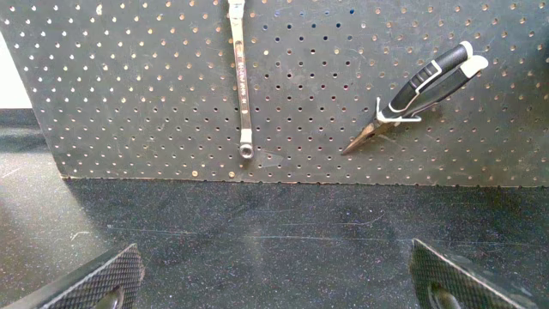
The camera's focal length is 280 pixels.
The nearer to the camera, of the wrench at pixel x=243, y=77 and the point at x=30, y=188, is the wrench at pixel x=243, y=77.
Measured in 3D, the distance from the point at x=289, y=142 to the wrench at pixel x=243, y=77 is ninety-nine millimetres.
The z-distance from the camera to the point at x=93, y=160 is three hundred ninety-eight millimetres.
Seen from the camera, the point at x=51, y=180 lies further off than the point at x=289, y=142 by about fifty-five millimetres.
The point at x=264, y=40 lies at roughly three hundred six millimetres from the camera.
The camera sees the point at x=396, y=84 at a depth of three hundred fourteen millimetres.
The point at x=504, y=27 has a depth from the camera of two hundred eighty millimetres.
